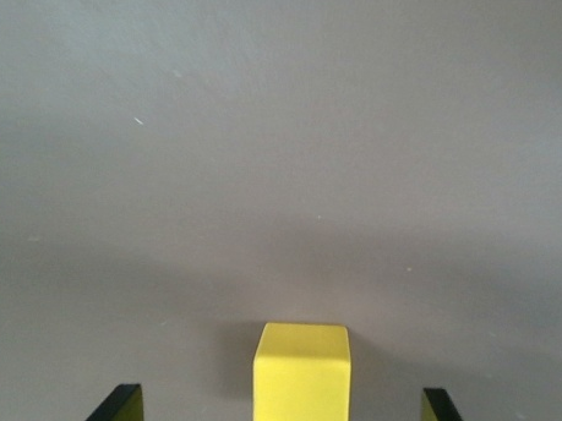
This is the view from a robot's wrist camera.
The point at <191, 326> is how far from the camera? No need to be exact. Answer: 28 centimetres
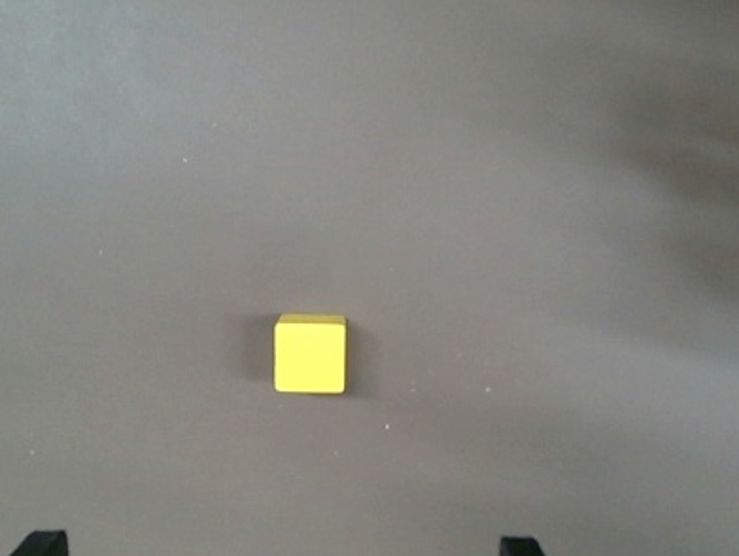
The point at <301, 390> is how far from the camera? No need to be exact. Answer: 51 centimetres
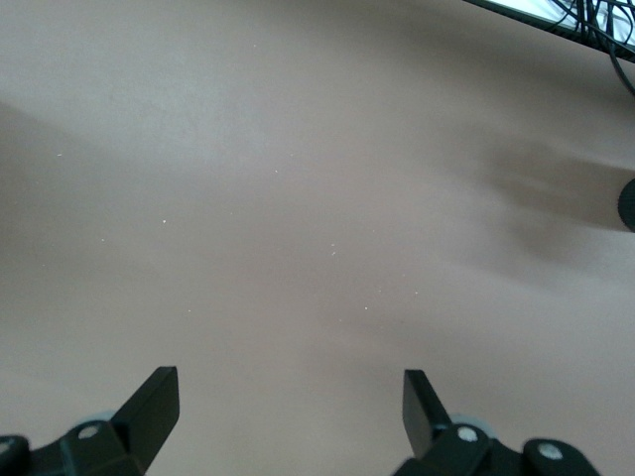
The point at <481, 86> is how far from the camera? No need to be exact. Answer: 58 centimetres
